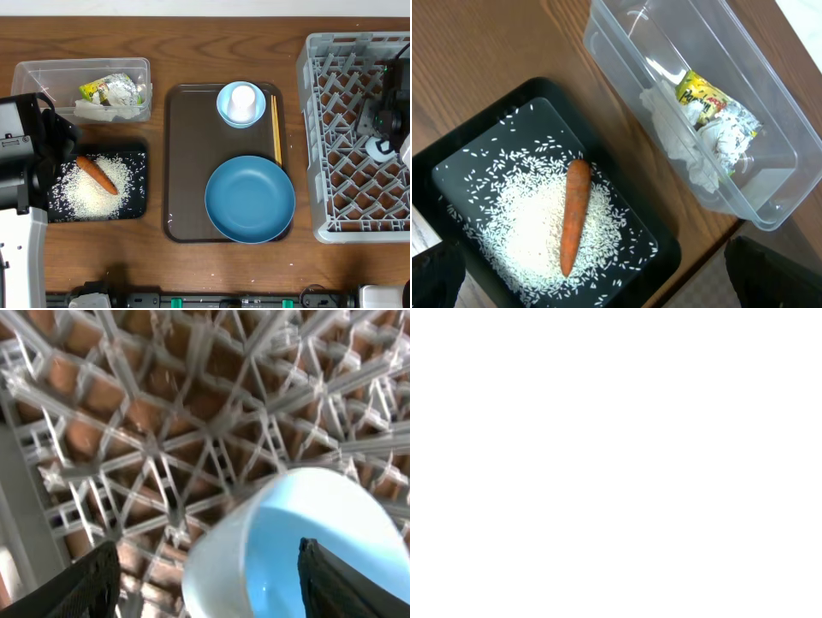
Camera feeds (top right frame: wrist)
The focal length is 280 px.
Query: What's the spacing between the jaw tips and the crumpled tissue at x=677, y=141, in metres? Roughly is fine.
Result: 0.24
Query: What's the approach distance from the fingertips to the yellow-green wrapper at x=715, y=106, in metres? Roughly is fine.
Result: 0.27
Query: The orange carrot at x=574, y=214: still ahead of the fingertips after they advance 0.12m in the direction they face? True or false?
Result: true
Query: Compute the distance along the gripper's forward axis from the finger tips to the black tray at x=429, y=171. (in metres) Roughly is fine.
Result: 0.19
